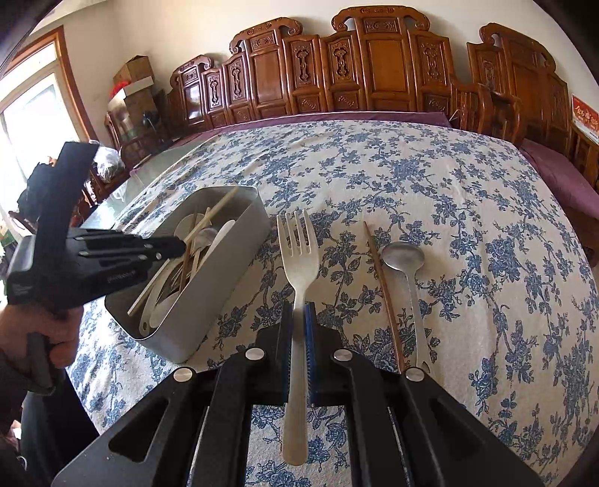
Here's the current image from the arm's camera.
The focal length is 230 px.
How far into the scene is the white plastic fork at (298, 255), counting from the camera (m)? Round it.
0.15
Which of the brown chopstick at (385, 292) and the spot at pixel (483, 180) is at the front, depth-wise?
brown chopstick at (385, 292)
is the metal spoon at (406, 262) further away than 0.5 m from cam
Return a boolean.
false
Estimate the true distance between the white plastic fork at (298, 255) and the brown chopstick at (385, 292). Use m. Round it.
0.09
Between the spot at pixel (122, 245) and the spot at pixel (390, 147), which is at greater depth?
spot at pixel (390, 147)
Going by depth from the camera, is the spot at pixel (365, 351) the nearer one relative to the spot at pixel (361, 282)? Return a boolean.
true
